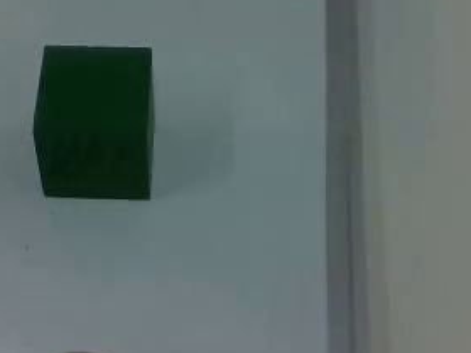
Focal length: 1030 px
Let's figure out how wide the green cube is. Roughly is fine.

~50 mm

